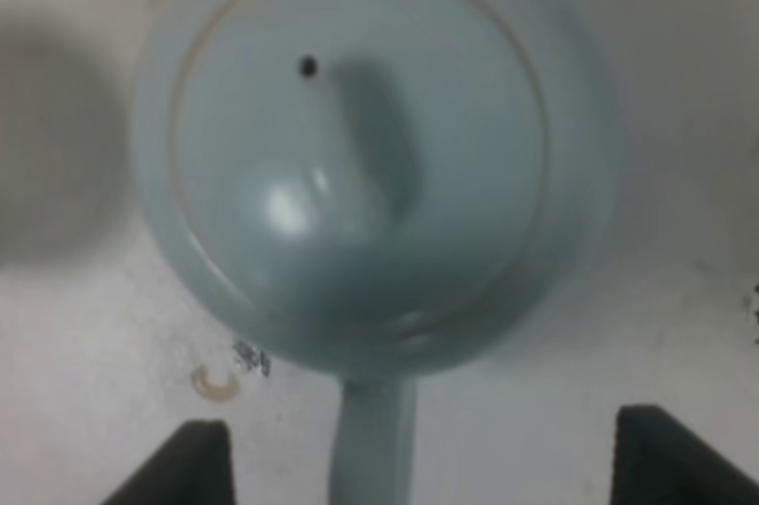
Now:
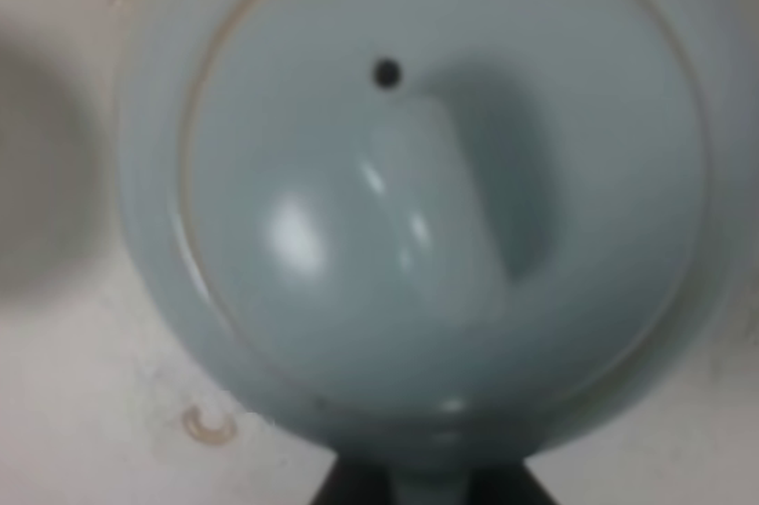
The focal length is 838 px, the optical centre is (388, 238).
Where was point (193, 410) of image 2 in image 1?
[202, 369]
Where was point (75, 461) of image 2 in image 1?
[94, 414]
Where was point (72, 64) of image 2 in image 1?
[107, 64]
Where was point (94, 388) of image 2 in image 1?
[114, 349]
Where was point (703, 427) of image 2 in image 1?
[641, 387]
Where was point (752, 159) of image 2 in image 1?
[684, 158]
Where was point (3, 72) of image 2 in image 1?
[46, 69]
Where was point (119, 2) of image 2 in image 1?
[151, 12]
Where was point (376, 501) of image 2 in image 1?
on the gripper
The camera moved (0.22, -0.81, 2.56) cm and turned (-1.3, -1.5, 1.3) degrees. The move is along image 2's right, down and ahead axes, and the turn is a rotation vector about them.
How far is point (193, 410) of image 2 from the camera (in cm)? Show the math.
Match in image 1: (202, 369)
Lens distortion: small
Corrected for the turn = (202, 369) rotated by (1.3, 1.5, -1.3) degrees = (228, 353)
Shift in y = 353 − 410 = -57 px
Pixels from centre = 353 − 238 = 115 px
Depth = (focal length × move down − pixels from centre × move ahead) ÷ shift = (838 × (-0.81) − 115 × 2.56) ÷ (-57) = (-678.78 − 294.4) ÷ (-57) = -973.18 ÷ (-57) = 17.1 cm
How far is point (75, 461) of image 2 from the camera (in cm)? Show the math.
Match in image 1: (94, 414)
Lens distortion: small
Corrected for the turn = (94, 414) rotated by (1.3, 1.5, -1.3) degrees = (123, 399)
Shift in y = 399 − 461 = -62 px
Pixels from centre = 399 − 238 = 161 px
Depth = (focal length × move down − pixels from centre × move ahead) ÷ shift = (838 × (-0.81) − 161 × 2.56) ÷ (-62) = (-678.78 − 412.16) ÷ (-62) = -1090.94 ÷ (-62) = 17.6 cm
